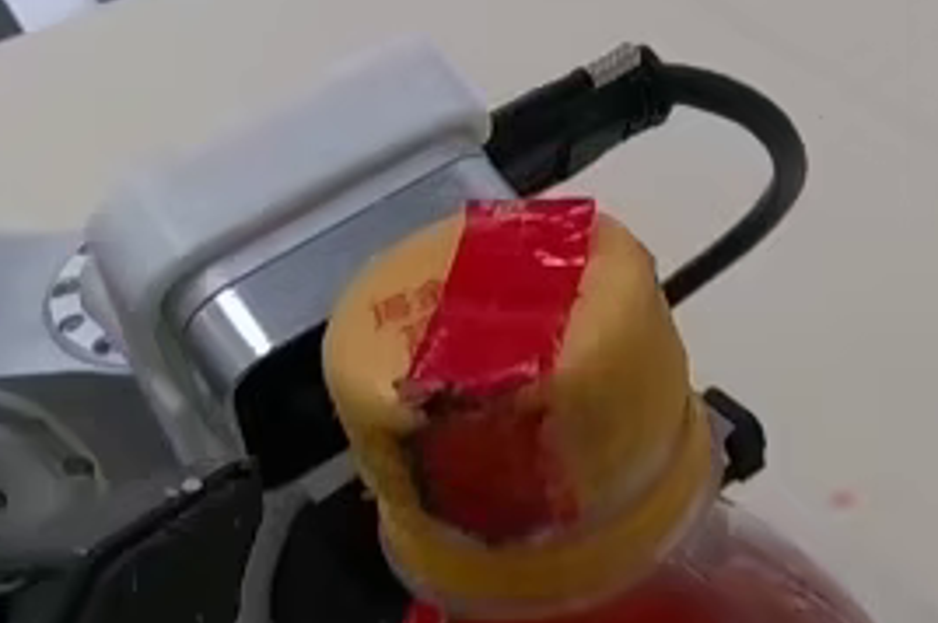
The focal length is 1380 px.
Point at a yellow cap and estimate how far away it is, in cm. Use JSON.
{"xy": [509, 376], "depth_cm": 9.6}
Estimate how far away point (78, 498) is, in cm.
23.9
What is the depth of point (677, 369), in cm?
10.8
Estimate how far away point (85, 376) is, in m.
0.23
